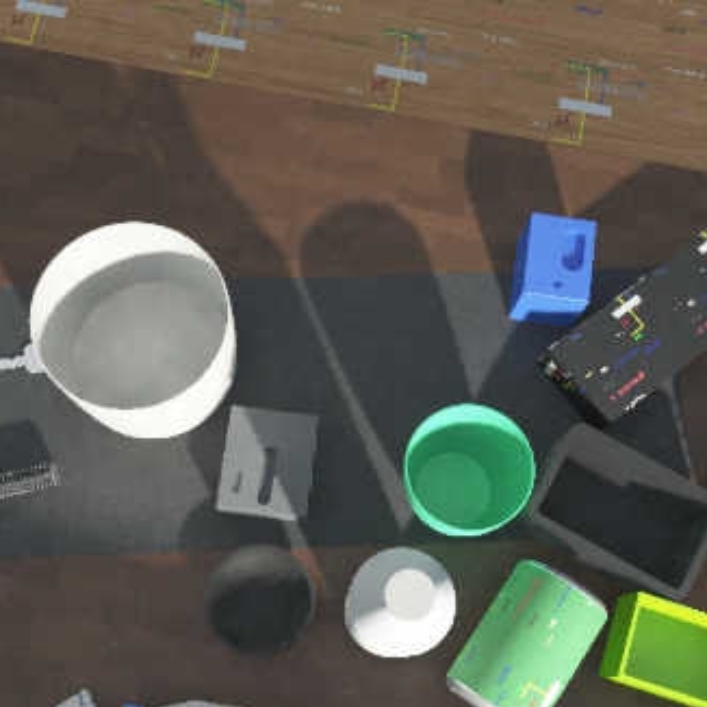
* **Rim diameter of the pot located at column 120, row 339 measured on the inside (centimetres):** 14.1
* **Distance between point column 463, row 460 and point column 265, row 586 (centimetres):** 18.6
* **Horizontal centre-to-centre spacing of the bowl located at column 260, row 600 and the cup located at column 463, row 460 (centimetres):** 17.4
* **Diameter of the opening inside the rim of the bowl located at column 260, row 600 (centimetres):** 7.6
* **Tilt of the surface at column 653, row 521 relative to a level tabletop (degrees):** 0
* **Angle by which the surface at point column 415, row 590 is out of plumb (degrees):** 90
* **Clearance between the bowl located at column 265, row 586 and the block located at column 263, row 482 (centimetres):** 2.4
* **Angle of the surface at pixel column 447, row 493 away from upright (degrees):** 90
